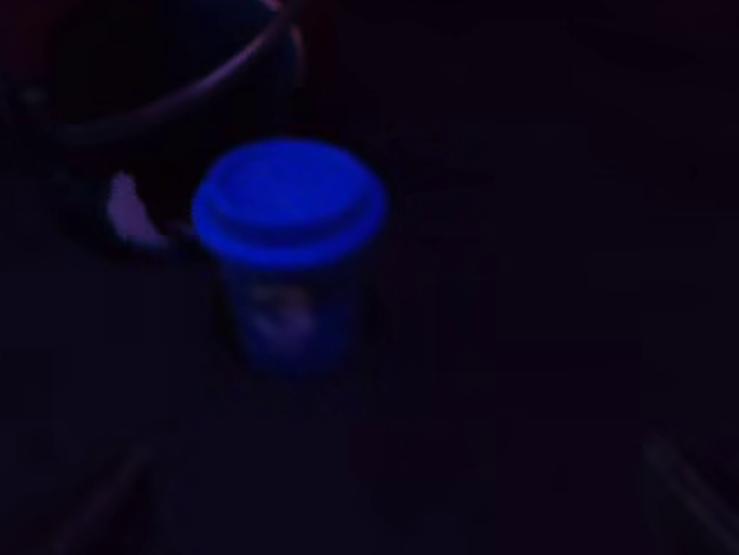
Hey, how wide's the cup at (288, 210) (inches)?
1.1 inches.
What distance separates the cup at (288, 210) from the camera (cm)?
19.0 centimeters.
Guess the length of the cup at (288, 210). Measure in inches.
1.9 inches.
